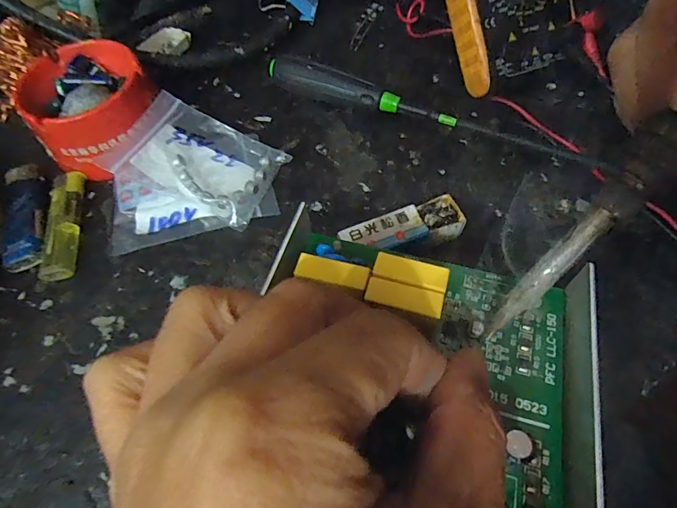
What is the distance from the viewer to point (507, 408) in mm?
134

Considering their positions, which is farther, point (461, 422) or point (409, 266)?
point (409, 266)

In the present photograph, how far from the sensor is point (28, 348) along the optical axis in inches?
8.65

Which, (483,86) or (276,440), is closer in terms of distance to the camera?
(276,440)

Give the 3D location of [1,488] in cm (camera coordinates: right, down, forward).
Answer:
(-15.6, 10.9, 18.8)

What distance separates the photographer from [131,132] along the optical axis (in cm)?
26.6

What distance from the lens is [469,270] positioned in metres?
0.164

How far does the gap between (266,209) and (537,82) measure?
0.706 feet

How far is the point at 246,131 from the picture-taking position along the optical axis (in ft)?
0.946

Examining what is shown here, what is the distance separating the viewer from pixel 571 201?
0.802ft

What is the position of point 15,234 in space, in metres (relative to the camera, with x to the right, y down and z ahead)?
(-0.196, -0.012, 0.247)

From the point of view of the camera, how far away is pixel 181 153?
258 millimetres

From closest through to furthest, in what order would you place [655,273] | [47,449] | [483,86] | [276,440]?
[276,440] → [47,449] → [655,273] → [483,86]

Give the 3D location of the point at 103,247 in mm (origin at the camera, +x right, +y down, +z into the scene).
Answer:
(-143, -4, 249)

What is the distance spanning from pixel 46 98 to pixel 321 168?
197mm

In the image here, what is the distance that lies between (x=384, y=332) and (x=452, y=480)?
1.25 inches

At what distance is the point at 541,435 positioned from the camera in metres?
0.130

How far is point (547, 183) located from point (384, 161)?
10.2 cm

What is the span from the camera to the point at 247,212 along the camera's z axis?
0.813 ft

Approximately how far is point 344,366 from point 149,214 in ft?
0.735

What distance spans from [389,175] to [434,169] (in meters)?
0.029

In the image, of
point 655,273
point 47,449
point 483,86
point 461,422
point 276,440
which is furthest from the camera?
point 483,86
